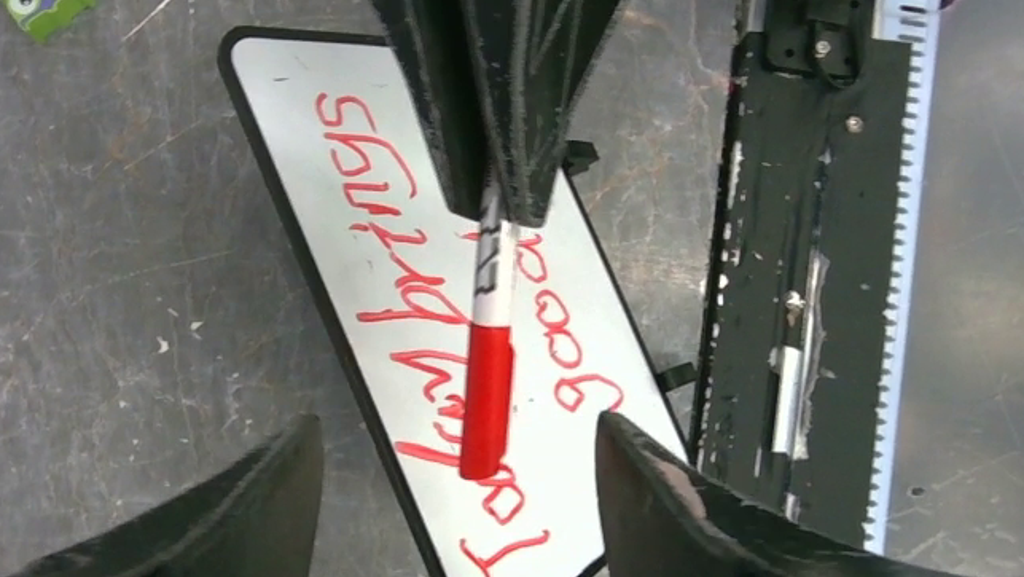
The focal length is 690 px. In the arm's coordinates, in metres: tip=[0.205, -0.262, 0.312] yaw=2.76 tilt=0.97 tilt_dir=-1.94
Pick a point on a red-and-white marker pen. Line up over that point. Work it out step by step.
Red-and-white marker pen: at (491, 329)
Spot straight below the gripper: (462, 425)
Error right in the image ≈ 0.008 m
Error up in the image ≈ 0.025 m
Image right, in the arm's axes = (cos(yaw), sin(yaw)) = (cos(2.76), sin(2.76)) = (-0.928, 0.372)
Image up, in the arm's axes = (-sin(yaw), cos(yaw)) = (-0.372, -0.928)
Move = error right × image right + error up × image up = 0.008 × (-0.928, 0.372) + 0.025 × (-0.372, -0.928) = (-0.017, -0.020) m
Goal = tip + move = (0.205, -0.262) + (-0.017, -0.020) = (0.188, -0.282) m
Distance to move = √((-0.017)² + (-0.020)²) = 0.026 m
Lined up to begin with (within 0.02 m)? 0.026 ≥ 0.02, so no
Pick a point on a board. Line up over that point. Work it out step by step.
Board: at (508, 528)
Spot straight below the gripper: (462, 425)
Error right in the image ≈ 0.016 m
Error up in the image ≈ -0.051 m
Image right, in the arm's axes = (cos(yaw), sin(yaw)) = (cos(2.76), sin(2.76)) = (-0.928, 0.372)
Image up, in the arm's axes = (-sin(yaw), cos(yaw)) = (-0.372, -0.928)
Move = error right × image right + error up × image up = 0.016 × (-0.928, 0.372) + (-0.051) × (-0.372, -0.928) = (0.004, 0.053) m
Goal = tip + move = (0.205, -0.262) + (0.004, 0.053) = (0.209, -0.209) m
Distance to move = √(0.004² + 0.053²) = 0.053 m
Lined up to begin with (within 0.02 m)? 0.053 ≥ 0.02, so no
